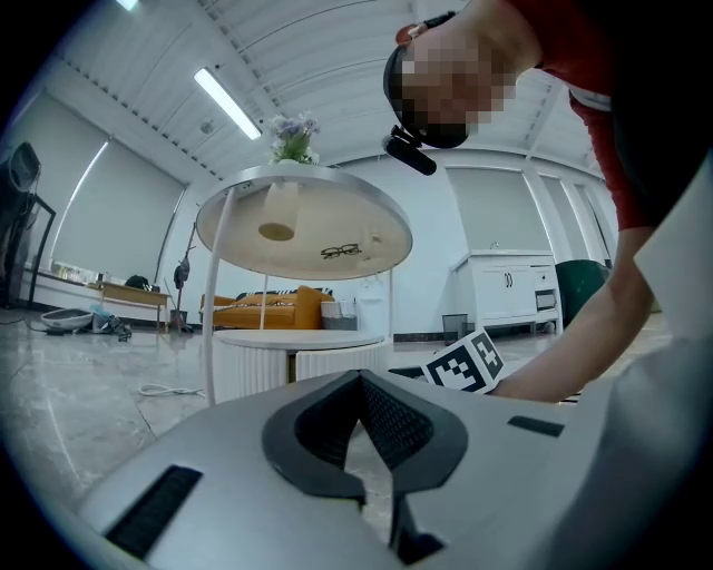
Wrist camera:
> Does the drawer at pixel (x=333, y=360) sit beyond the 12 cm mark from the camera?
Yes.
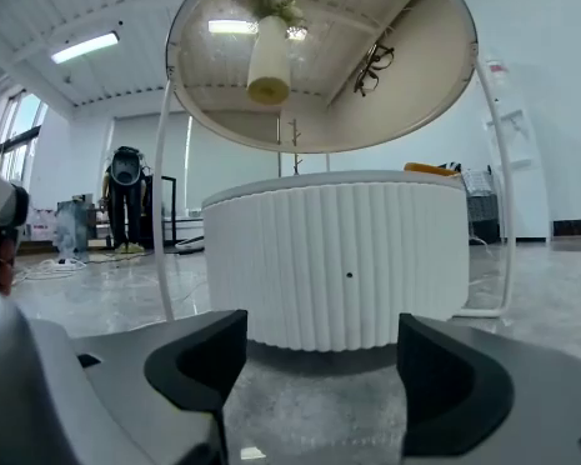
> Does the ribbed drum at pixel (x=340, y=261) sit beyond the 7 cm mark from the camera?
Yes.
